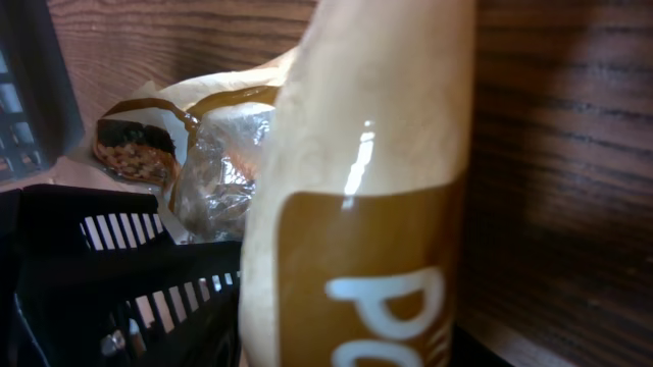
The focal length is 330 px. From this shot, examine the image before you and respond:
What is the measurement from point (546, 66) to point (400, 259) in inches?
1.92

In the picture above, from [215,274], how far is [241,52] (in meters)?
0.086

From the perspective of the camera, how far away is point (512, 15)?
6.7 cm

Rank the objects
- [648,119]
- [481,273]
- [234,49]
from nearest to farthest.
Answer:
[648,119], [481,273], [234,49]

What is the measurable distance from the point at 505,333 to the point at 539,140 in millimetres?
53

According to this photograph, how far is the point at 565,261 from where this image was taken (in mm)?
73

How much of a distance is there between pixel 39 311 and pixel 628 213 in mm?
125

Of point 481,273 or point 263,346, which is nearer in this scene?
point 263,346

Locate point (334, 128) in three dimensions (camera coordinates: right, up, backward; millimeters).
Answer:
(2, 10, -61)

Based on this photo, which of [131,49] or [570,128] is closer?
[570,128]

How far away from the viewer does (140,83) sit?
8.41 inches

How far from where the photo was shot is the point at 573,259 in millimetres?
72

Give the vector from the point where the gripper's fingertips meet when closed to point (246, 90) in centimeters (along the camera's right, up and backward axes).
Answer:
(-2.5, 6.5, -1.3)

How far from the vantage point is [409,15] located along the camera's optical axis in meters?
0.060

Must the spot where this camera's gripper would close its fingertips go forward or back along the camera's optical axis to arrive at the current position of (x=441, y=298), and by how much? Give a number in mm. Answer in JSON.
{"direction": "back", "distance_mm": 33}

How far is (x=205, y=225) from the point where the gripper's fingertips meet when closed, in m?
0.059

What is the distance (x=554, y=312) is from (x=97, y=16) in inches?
12.04

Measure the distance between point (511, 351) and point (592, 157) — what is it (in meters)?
0.056

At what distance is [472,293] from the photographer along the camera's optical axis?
91 millimetres

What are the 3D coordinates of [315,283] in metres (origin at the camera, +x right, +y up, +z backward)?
(-0.001, -0.019, -0.060)

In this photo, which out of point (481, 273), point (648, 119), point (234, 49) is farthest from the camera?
point (234, 49)

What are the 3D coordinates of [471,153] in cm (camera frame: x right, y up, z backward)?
(3.6, 0.7, -8.1)

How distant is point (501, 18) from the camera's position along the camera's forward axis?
0.225 ft

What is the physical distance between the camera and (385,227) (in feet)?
0.188

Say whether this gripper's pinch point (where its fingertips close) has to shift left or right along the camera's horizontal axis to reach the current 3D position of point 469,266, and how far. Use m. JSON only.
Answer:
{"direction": "right", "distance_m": 0.040}

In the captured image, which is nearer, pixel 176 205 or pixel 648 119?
pixel 648 119

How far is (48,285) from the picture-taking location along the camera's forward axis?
77 mm
